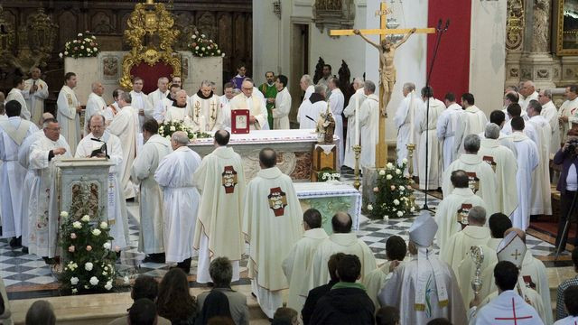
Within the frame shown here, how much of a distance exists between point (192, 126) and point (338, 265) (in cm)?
744

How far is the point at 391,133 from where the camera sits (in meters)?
17.2

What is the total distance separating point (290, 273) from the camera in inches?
322

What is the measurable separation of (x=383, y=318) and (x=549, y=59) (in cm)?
1398

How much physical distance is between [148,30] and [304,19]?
253 inches

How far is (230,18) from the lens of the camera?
2558cm

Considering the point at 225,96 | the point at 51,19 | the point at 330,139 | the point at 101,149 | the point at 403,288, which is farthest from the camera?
the point at 51,19

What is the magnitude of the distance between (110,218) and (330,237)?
3218mm

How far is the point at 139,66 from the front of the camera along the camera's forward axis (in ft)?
59.0

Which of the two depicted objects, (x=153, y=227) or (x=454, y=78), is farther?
(x=454, y=78)

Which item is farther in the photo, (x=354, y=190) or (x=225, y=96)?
(x=225, y=96)

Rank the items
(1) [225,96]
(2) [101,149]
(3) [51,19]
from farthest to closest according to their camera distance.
(3) [51,19] → (1) [225,96] → (2) [101,149]

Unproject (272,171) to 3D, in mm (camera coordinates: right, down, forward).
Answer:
(-148, 76, 9039)

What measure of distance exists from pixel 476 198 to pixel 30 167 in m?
4.70

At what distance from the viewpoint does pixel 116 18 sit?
24.4 meters

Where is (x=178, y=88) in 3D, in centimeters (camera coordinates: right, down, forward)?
(-168, -113, 1548)

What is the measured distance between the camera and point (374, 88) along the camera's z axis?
15.5 metres

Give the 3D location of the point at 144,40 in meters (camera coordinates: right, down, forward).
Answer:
(-2.73, -2.31, 19.23)

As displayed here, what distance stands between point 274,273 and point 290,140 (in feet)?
14.3

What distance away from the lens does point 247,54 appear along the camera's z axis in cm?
2578

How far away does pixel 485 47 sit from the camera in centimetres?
1625

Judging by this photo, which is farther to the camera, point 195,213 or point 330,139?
point 330,139

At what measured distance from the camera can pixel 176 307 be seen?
647 centimetres
